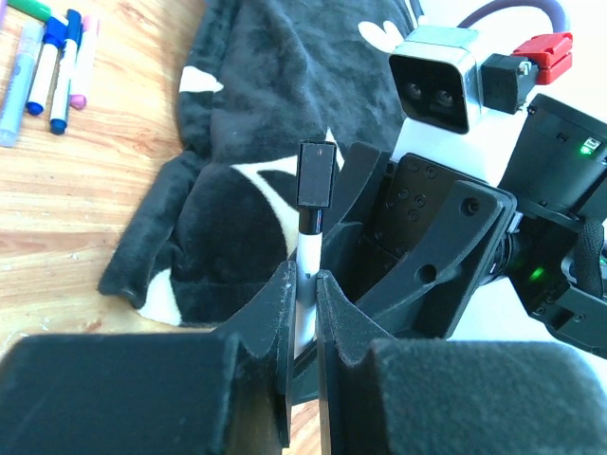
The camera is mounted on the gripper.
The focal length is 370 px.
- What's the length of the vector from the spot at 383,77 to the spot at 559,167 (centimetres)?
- 24.8 centimetres.
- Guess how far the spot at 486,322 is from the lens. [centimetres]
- 65.9 centimetres.
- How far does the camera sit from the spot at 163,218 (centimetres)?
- 29.7 centimetres.
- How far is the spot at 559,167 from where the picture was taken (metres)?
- 0.199 metres.
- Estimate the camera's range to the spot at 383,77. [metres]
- 0.402 metres.
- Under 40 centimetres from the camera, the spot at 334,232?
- Yes.
